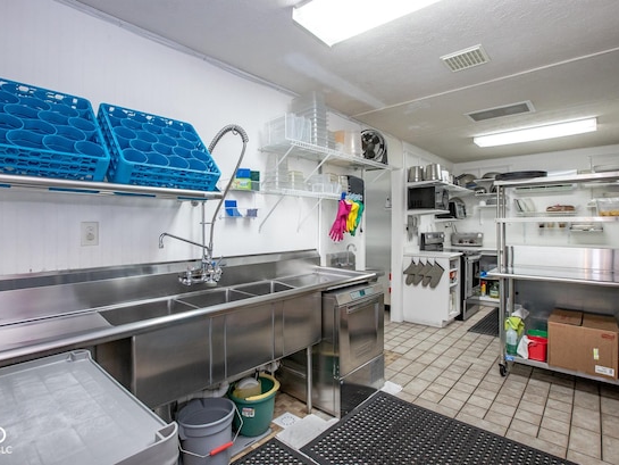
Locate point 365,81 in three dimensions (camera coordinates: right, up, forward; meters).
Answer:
(0.48, 1.29, 2.88)

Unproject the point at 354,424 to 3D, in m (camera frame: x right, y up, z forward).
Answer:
(0.29, -1.22, 2.16)

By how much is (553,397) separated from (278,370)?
2182mm

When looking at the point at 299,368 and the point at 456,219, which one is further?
the point at 456,219

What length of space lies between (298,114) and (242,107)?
551mm

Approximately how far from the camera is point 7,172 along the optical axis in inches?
54.5

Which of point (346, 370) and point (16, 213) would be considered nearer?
point (16, 213)

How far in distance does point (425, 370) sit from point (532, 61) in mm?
2705

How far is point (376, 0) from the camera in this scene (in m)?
1.82

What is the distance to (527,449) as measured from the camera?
75.2 inches

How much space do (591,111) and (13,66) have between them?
4.90 meters

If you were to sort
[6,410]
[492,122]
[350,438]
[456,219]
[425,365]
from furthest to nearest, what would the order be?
[456,219]
[492,122]
[425,365]
[350,438]
[6,410]

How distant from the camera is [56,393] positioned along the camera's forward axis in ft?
2.98

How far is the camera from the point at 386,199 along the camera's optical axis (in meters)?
4.82

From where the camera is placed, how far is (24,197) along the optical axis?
169 cm

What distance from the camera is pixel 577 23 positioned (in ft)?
6.80

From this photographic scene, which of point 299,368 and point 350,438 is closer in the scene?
point 350,438

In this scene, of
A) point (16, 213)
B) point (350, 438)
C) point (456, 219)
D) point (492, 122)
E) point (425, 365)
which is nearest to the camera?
point (16, 213)

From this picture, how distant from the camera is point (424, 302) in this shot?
453 centimetres

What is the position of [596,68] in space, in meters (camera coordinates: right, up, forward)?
(2.27, 1.29, 2.65)

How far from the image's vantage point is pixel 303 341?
2319 mm

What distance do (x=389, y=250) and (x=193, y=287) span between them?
10.5ft

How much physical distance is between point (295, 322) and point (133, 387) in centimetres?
103
